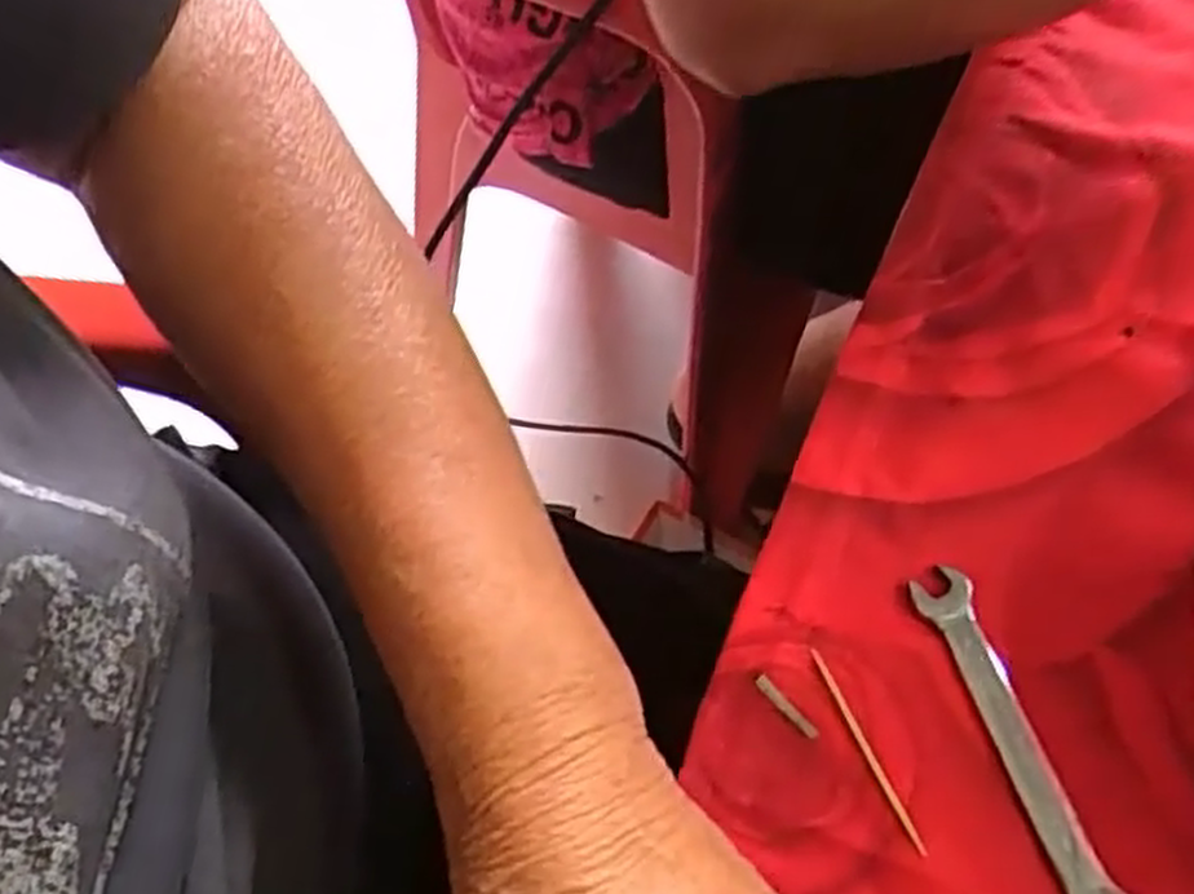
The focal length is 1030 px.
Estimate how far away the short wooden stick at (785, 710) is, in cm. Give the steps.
Opposite edges: (755, 676), (815, 738)
Real span ≈ 2.5 cm
Span in the image = √((815 − 755)² + (738 − 676)²) = 86 px
Depth = focal length × real span ÷ span in the image = 1030 × 2.5 ÷ 86 = 29.9 cm
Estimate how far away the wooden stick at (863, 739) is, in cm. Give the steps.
Opposite edges: (810, 648), (925, 856)
Real span ≈ 6.8 cm
Span in the image = √((925 − 810)² + (856 − 648)²) = 238 px
Depth = focal length × real span ÷ span in the image = 1030 × 6.8 ÷ 238 = 29.4 cm
